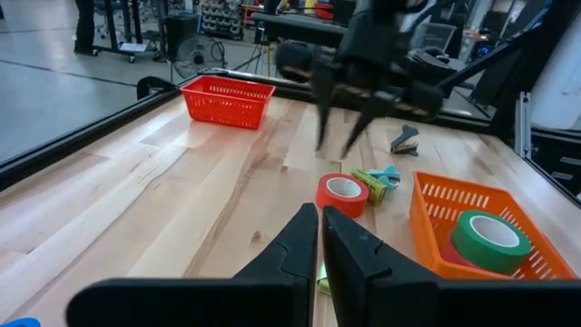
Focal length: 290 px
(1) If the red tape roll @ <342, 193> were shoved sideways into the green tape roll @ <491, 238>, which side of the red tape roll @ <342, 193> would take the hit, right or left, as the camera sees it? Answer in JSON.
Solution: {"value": "right"}
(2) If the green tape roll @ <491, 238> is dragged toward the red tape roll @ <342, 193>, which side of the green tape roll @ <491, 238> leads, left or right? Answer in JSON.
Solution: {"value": "left"}
